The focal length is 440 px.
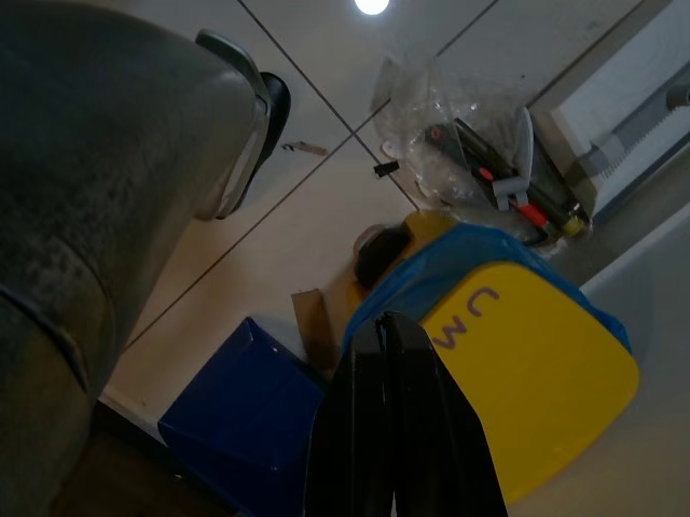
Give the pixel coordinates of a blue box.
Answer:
[242, 415]

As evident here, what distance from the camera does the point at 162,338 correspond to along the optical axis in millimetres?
727

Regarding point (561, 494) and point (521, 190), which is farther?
point (521, 190)

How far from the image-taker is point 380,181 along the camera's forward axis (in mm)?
655

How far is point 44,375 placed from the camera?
0.356 ft

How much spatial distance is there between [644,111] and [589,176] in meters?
0.10

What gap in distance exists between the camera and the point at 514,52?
0.61 metres

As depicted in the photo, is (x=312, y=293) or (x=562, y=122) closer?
(x=562, y=122)

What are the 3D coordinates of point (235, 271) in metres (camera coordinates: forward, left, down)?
(0.696, 0.172, 0.035)

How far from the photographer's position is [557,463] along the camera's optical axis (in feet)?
1.59

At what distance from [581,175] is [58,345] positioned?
625 millimetres

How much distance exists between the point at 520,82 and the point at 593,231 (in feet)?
0.87

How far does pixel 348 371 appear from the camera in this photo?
3.16 inches

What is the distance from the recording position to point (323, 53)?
0.59 meters

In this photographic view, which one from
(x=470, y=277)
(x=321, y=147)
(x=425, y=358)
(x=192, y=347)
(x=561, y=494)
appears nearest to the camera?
(x=425, y=358)

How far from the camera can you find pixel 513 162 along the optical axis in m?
0.60

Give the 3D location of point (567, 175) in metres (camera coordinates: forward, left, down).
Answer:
(0.616, -0.317, -0.106)

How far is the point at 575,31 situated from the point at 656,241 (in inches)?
12.48

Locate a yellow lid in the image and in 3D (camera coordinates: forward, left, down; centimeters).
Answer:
(527, 377), at (44.2, -18.8, 13.0)
